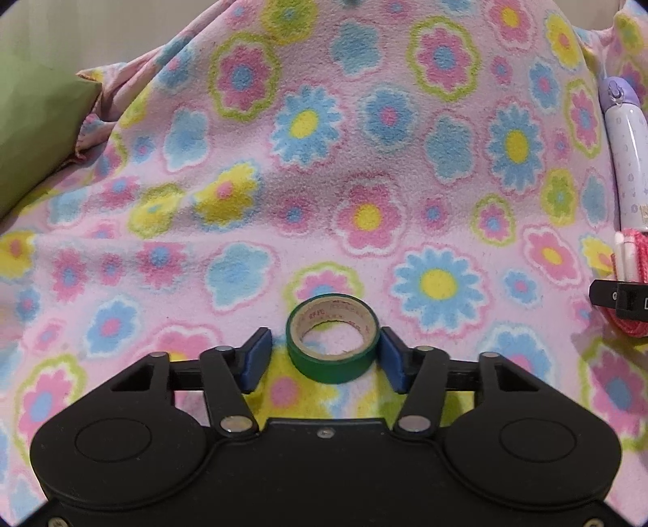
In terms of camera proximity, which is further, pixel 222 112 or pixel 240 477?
pixel 222 112

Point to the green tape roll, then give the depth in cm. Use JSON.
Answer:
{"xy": [332, 339], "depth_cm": 15.6}

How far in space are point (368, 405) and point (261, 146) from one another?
208 millimetres

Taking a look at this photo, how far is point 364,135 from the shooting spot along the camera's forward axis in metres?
0.222

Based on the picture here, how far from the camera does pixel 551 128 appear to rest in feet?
0.669

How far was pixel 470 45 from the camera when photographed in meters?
0.191

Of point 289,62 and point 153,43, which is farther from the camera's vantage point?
point 153,43

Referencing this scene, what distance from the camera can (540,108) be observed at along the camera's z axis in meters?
0.200

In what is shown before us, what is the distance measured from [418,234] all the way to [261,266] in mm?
122

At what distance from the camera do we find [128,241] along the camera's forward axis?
0.659ft

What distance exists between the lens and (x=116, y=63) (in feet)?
0.813

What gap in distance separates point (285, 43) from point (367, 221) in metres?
0.172

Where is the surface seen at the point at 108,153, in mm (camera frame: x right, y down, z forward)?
(-240, -122, 250)

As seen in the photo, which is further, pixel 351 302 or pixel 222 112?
pixel 222 112

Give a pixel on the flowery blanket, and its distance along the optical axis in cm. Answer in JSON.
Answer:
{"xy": [365, 162], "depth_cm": 22.6}

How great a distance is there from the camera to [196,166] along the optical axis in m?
0.241

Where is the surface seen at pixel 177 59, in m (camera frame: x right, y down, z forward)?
(-0.139, -0.190, 0.206)

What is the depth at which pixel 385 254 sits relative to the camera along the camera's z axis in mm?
216

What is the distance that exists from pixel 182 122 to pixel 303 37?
135 millimetres
